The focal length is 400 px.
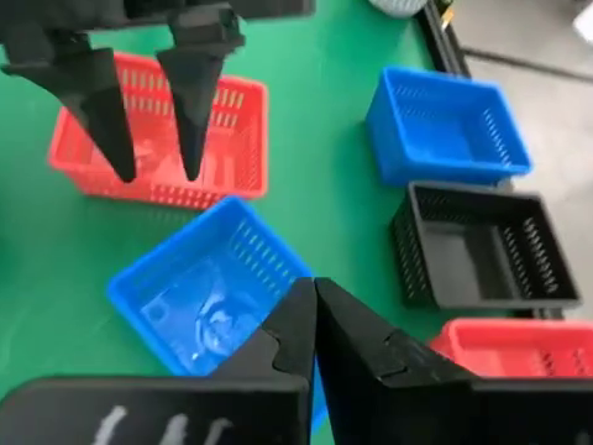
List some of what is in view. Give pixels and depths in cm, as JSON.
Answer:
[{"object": "loose red basket", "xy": [163, 130], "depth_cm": 35.3}]

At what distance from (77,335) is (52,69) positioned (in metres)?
0.174

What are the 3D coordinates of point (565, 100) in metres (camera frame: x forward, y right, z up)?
(2.229, 1.433, 0.650)

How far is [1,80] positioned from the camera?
0.321m

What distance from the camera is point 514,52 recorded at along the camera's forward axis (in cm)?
226.7

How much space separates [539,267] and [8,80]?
500 millimetres

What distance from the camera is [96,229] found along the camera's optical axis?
11.72 inches

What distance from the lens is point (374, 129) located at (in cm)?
42.7

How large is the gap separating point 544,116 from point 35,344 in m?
2.402

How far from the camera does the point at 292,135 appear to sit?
0.406 metres

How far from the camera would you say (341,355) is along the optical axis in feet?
0.254

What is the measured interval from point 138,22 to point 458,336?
0.990 feet

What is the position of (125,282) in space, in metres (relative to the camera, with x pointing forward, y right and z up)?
(0.246, -0.108, -0.038)

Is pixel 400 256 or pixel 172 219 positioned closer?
pixel 172 219

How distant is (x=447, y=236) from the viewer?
0.412 m

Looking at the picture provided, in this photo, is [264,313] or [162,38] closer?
[264,313]

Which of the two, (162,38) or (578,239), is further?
(578,239)

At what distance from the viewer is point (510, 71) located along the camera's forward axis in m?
2.174
